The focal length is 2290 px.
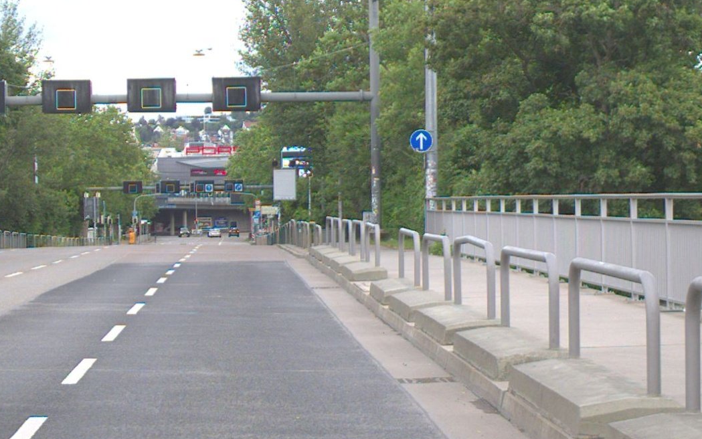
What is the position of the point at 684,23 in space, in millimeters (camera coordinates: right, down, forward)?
(7297, -4251, 50555)

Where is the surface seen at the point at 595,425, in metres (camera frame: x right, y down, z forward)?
(1.38, 1.15, 12.97)

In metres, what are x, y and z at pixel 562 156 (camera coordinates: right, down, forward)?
(4.59, -1.37, 50.10)

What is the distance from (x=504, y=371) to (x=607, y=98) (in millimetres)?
34208

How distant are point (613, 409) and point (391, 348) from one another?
1098 centimetres

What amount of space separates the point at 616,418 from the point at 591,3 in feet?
128

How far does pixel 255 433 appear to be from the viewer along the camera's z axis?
1495 cm

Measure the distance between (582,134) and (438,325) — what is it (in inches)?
1032

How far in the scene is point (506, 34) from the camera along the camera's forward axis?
190 feet

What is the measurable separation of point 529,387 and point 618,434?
10.6ft

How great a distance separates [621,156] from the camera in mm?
50009

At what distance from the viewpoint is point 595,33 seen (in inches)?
2191

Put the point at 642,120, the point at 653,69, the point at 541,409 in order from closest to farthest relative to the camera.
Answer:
the point at 541,409
the point at 642,120
the point at 653,69

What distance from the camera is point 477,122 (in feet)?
214

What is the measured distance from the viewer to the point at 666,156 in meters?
51.1

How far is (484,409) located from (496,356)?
60.9 inches

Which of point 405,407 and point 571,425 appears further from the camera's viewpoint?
point 405,407

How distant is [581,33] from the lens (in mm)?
54862

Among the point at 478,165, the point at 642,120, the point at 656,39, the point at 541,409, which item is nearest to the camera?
the point at 541,409

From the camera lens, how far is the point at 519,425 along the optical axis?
50.9 feet

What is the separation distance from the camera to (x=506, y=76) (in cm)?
5599

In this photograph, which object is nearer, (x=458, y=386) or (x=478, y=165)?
(x=458, y=386)

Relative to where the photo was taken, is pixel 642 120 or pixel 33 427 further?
pixel 642 120
